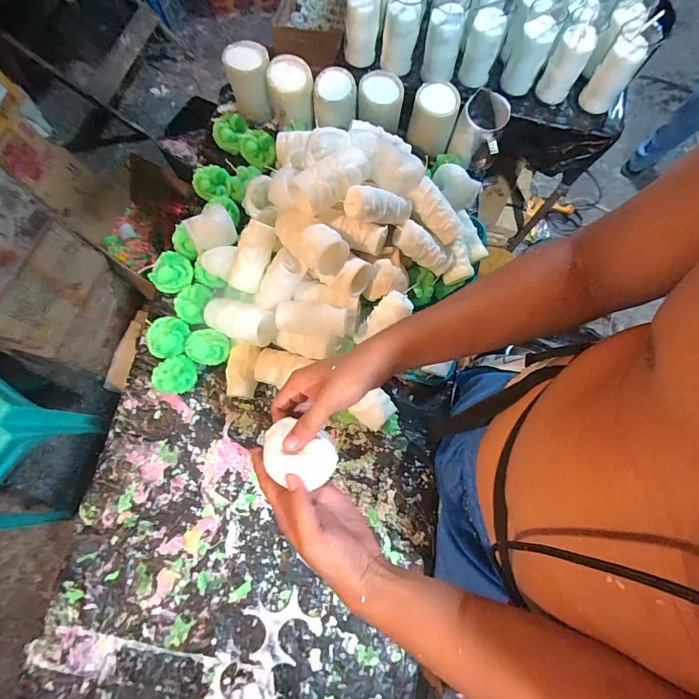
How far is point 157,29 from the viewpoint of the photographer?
147.5 centimetres

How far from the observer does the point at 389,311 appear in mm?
626

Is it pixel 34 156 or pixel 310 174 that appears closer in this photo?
pixel 310 174

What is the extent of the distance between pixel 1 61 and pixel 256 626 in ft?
6.43

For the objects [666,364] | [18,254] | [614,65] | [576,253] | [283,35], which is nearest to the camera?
[666,364]

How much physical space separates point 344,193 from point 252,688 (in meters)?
0.75

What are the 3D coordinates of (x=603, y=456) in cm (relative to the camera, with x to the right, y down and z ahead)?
(19.3, 8.1, 28.9)

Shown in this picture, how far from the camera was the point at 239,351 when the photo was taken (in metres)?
0.67

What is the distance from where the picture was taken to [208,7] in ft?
5.43

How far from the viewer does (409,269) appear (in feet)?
2.23

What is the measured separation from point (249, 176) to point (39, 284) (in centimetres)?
74.0

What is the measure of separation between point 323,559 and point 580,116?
92.1 cm

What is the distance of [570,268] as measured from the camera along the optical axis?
38.3 centimetres

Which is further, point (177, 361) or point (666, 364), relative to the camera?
point (177, 361)

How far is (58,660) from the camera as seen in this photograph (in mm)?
579

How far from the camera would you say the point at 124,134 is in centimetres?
158.0

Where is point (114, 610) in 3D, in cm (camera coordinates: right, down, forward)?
(-36.7, 40.8, 59.7)

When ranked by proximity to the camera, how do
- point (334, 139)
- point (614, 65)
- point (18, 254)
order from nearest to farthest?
point (334, 139) < point (614, 65) < point (18, 254)

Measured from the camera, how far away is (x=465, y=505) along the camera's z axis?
49.1 cm

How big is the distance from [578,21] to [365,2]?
38.7 cm

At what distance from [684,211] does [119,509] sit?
802 millimetres

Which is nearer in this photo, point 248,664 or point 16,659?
point 248,664

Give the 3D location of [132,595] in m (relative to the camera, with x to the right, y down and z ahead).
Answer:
(-0.344, 0.389, 0.604)
